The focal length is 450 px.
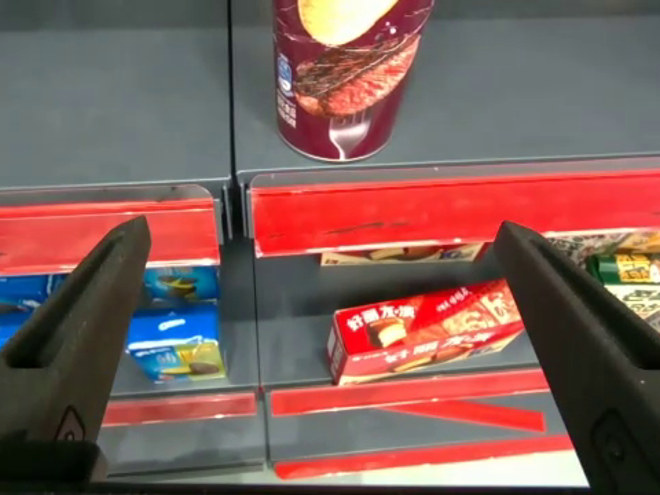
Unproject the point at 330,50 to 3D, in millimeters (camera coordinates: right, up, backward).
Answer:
(0, 88, -201)

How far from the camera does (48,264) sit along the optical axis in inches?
9.34

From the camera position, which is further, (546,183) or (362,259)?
(362,259)

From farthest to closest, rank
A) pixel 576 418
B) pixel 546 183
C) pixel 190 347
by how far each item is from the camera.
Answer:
pixel 190 347
pixel 546 183
pixel 576 418

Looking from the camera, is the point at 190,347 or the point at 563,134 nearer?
the point at 563,134

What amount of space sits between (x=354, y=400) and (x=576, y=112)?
47.6 cm

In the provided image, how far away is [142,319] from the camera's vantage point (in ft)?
1.645

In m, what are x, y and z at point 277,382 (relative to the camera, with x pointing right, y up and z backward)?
(-0.074, -0.186, -0.612)

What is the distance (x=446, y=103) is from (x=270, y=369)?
0.449 metres

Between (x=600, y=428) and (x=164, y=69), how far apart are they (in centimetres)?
29.3

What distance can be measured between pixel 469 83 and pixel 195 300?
46.7 cm

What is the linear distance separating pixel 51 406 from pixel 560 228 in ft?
0.998

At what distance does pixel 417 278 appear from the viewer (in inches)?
28.25

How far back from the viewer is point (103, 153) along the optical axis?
24.3 cm

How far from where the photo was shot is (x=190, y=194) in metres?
0.240

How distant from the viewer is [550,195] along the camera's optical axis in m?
0.284

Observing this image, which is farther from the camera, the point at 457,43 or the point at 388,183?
the point at 457,43

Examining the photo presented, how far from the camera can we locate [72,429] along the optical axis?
0.075 metres

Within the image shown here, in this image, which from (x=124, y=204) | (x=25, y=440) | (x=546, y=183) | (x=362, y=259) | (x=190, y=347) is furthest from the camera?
(x=362, y=259)

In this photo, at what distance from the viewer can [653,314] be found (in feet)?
2.211

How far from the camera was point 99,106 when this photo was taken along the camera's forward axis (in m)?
0.261

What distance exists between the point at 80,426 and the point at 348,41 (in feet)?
0.593

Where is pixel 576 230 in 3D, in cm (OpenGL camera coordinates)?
(15.9, 1.1, -30.3)
